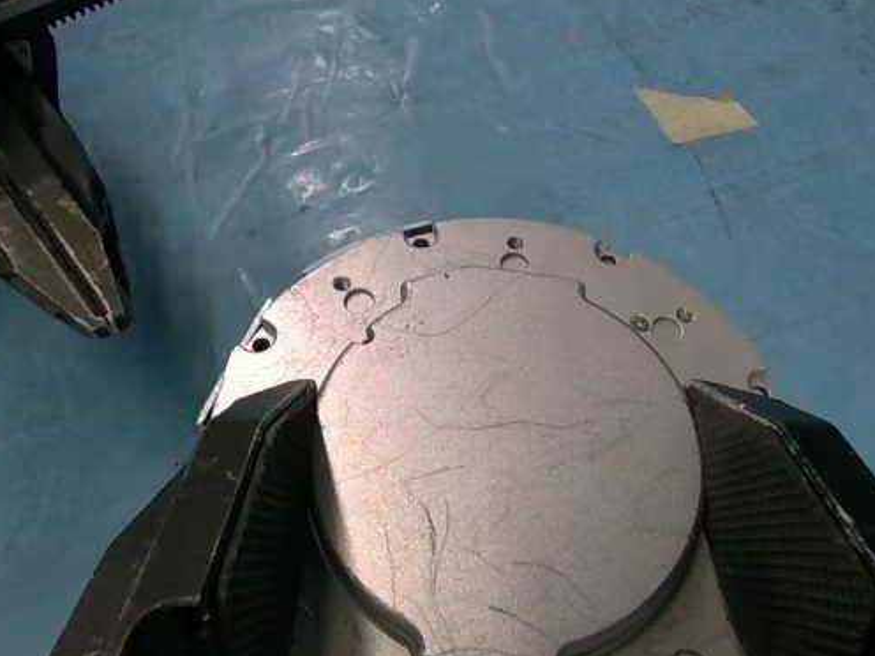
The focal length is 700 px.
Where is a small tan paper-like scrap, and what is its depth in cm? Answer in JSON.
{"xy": [685, 117], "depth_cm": 20.1}
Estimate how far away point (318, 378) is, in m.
0.107
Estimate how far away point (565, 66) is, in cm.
22.5
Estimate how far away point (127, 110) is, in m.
0.253
